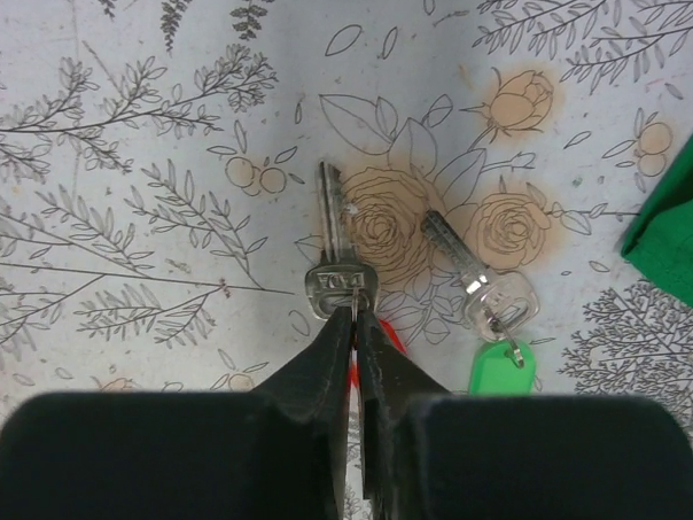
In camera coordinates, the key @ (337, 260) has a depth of 6 inches.
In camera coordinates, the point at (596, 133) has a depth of 5 inches.
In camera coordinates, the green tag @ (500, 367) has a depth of 6 inches.
